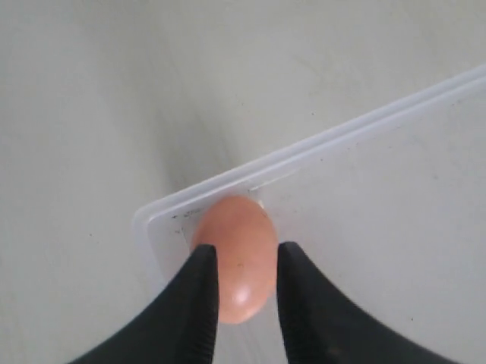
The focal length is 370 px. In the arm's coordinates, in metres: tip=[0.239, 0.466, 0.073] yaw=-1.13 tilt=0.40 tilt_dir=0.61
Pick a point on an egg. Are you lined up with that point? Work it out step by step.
Egg: at (235, 225)
Going straight down, the gripper lands at: (249, 251)
Error right in the image ≈ -0.006 m
Error up in the image ≈ 0.011 m
Image right, in the arm's axes = (cos(yaw), sin(yaw)) = (cos(-1.13), sin(-1.13)) = (0.427, -0.904)
Image up, in the arm's axes = (-sin(yaw), cos(yaw)) = (0.904, 0.427)
Move = error right × image right + error up × image up = -0.006 × (0.427, -0.904) + 0.011 × (0.904, 0.427) = (0.007, 0.010) m
Goal = tip + move = (0.239, 0.466) + (0.007, 0.010) = (0.246, 0.476) m
Distance to move = √(0.007² + 0.010²) = 0.012 m
Lined up (within 0.02 m)? 0.012 < 0.02, so yes
